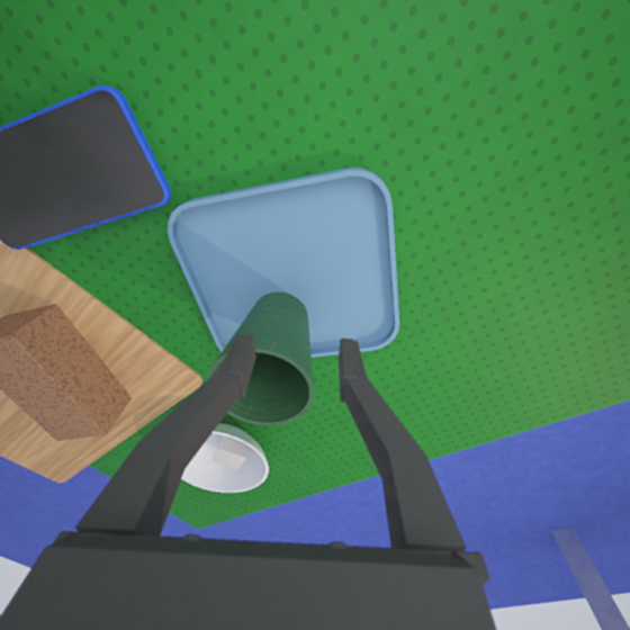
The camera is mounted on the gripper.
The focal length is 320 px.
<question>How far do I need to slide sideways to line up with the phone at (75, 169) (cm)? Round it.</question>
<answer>Left 16 cm</answer>
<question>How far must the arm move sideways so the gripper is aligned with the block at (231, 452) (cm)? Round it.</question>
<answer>Left 9 cm</answer>
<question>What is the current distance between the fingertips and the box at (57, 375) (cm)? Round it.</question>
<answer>25 cm</answer>
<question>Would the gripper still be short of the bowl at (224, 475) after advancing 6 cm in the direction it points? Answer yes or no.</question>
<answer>Yes</answer>
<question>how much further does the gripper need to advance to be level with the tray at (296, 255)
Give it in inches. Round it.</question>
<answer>4 in</answer>
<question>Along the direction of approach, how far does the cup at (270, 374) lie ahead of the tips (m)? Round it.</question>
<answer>0.06 m</answer>
